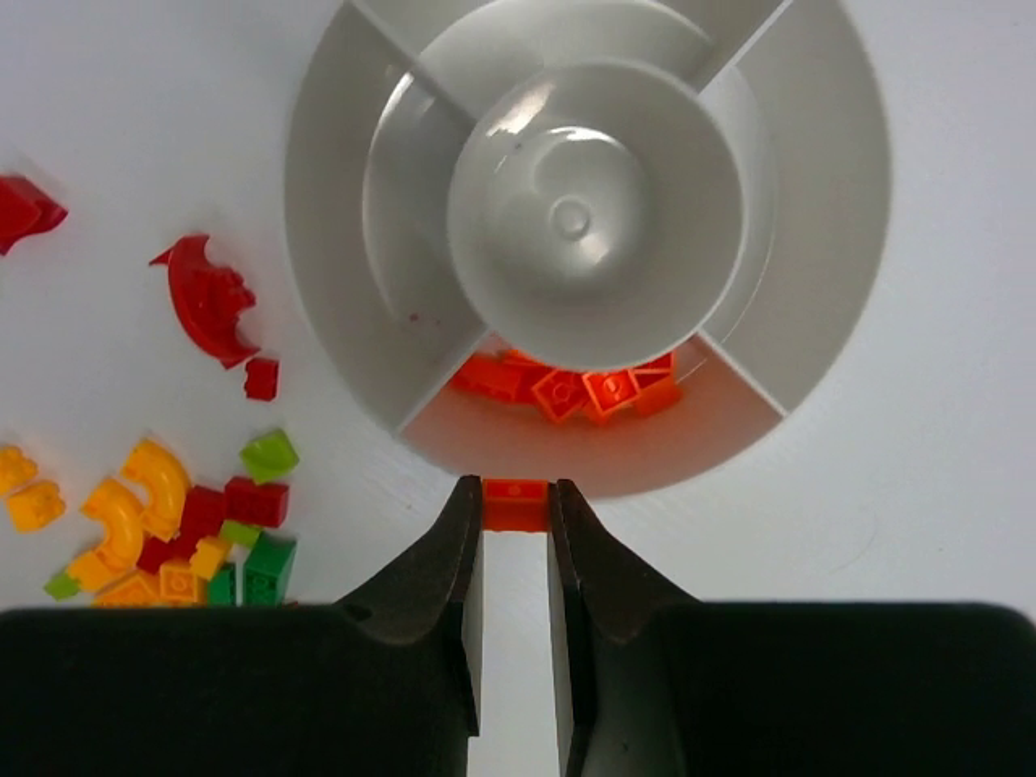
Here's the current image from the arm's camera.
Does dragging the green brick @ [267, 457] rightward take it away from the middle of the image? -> No
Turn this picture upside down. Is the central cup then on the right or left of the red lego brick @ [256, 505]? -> Left
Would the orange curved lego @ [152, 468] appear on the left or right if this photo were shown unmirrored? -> Left
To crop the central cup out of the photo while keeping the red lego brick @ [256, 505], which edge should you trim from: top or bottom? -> Top
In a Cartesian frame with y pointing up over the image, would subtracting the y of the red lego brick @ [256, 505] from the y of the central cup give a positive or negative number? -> Positive
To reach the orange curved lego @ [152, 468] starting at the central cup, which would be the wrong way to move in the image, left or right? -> Right
